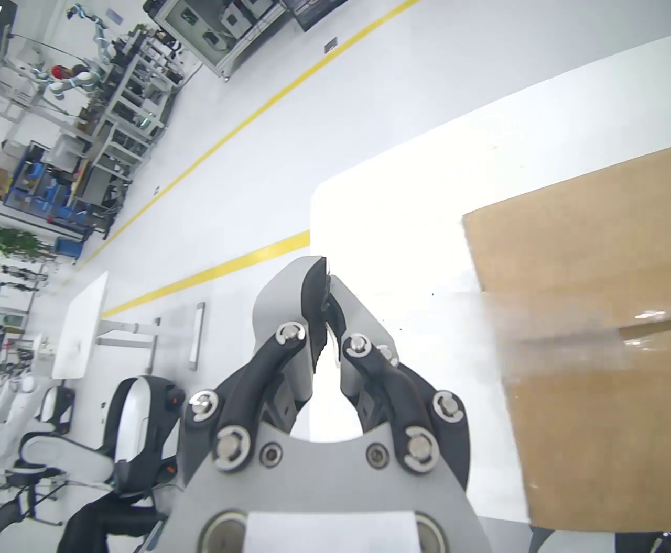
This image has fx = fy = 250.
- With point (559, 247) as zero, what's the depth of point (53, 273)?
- 481cm.
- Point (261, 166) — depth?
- About 190cm from the camera.
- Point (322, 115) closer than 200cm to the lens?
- Yes
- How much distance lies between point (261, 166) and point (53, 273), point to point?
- ~624cm
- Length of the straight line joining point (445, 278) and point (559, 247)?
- The distance is about 20cm.
